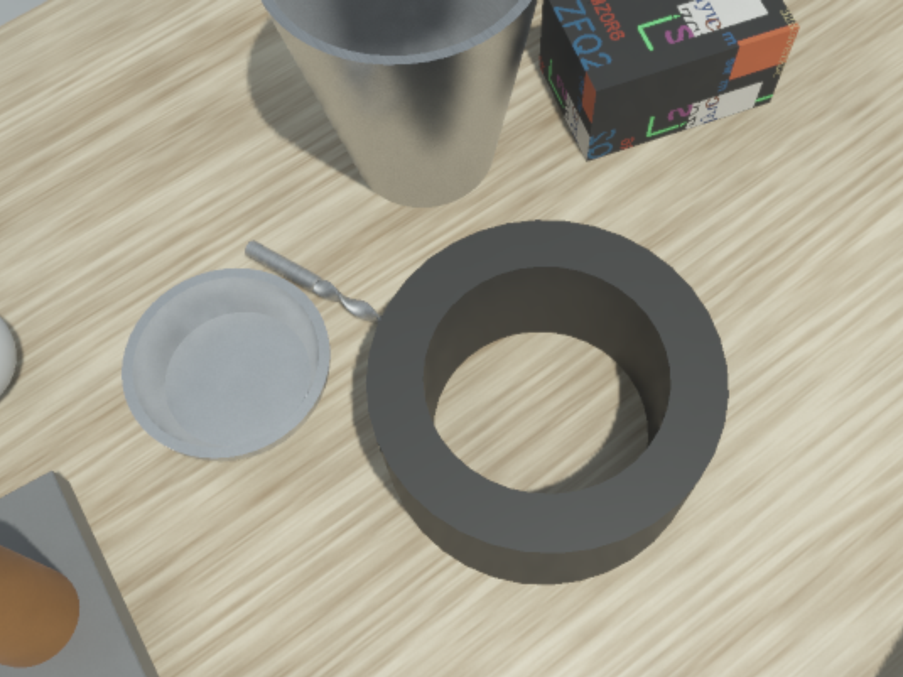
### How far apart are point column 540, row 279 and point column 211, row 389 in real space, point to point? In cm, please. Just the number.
12.5

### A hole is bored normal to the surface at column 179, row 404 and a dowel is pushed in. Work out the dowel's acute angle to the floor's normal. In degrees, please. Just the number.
1

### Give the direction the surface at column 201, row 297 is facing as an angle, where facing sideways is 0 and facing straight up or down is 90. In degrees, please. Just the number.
18

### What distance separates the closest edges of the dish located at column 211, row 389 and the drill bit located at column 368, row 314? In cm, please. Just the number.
1.1

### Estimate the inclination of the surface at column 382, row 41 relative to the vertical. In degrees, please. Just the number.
10

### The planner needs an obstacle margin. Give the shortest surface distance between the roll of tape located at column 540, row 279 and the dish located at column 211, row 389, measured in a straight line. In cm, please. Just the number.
1.9

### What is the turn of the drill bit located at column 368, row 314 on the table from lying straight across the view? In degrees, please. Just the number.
32

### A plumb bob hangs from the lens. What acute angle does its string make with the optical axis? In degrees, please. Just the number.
26

